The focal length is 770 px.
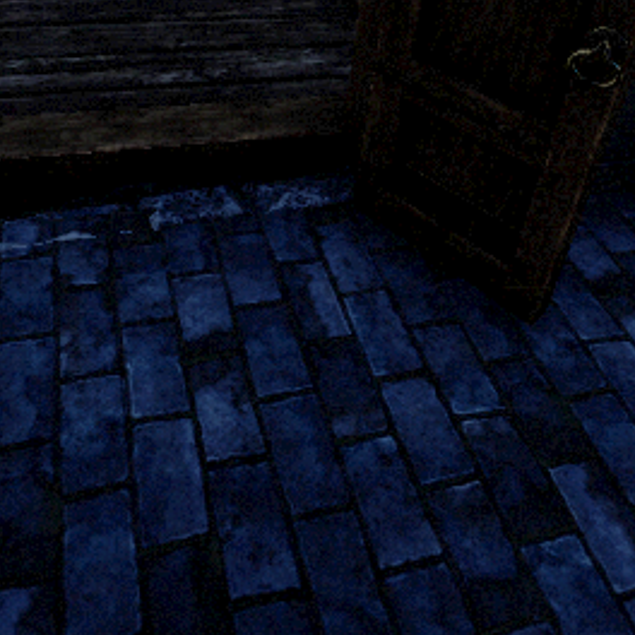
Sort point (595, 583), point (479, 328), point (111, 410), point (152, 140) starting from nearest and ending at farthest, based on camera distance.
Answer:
point (595, 583) < point (111, 410) < point (479, 328) < point (152, 140)

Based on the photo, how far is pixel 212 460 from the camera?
227 centimetres

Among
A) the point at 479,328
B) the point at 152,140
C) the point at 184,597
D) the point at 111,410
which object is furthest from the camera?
the point at 152,140

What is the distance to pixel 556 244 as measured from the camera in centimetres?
246

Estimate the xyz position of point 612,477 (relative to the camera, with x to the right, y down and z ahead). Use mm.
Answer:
(839, 422, 2365)

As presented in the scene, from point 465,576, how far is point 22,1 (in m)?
3.68

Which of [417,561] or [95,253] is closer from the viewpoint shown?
[417,561]

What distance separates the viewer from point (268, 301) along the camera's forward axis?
8.81ft

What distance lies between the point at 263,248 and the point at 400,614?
1.31 metres

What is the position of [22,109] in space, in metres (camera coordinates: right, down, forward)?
(-1.33, -0.94, 3.32)

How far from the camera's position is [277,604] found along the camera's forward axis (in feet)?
6.67

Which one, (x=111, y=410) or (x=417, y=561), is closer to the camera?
(x=417, y=561)

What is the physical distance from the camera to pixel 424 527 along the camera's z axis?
2201mm

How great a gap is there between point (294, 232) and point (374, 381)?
73cm

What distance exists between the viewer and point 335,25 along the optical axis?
4.20 meters

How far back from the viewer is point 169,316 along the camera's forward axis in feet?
8.52

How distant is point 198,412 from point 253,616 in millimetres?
582

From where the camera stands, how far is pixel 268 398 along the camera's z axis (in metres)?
2.42

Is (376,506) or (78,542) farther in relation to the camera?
(376,506)

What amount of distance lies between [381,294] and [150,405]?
0.88 metres

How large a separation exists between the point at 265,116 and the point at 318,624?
2.06 m

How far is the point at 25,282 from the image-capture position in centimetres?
263

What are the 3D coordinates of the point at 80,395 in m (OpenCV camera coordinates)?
(-0.70, 0.20, 2.36)
